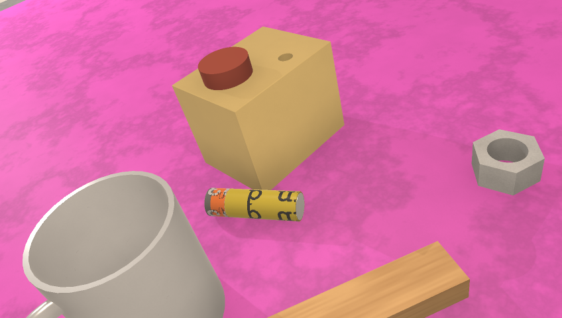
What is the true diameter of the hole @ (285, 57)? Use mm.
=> 11 mm
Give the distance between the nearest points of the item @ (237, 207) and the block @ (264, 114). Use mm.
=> 7 mm
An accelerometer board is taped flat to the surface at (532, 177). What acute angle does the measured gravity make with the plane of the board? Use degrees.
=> 0 degrees
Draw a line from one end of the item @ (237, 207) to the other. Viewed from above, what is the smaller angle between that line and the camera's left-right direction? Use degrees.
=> 15 degrees
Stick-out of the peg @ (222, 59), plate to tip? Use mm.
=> 13 mm
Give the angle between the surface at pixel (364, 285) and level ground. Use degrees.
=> 0 degrees
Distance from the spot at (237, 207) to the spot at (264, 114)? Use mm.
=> 67 mm
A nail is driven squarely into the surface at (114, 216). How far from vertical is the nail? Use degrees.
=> 90 degrees
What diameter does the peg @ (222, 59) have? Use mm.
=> 38 mm
